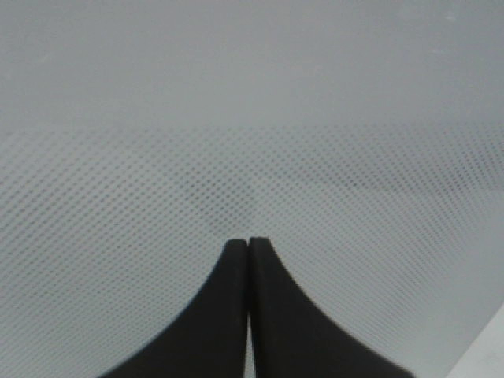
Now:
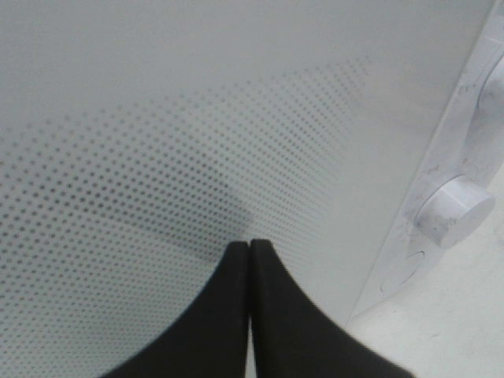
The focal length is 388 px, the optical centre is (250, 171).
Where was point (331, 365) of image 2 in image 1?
on the gripper
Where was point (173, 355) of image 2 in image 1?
on the gripper
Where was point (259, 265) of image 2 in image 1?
on the gripper
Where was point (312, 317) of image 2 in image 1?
on the gripper
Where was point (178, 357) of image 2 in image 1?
on the gripper
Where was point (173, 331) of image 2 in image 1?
on the gripper
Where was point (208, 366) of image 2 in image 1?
on the gripper
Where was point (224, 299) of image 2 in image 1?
on the gripper
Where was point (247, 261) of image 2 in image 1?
on the gripper
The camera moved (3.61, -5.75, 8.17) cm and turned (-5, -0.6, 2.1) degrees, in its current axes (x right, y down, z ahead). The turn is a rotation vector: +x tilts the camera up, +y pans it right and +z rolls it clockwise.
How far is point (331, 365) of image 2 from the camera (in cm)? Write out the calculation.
Match in image 1: it moves with the camera, so can't triangulate
Estimated depth ~ 6.0 cm
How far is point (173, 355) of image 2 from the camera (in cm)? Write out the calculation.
Match in image 1: it moves with the camera, so can't triangulate
Estimated depth ~ 6.4 cm
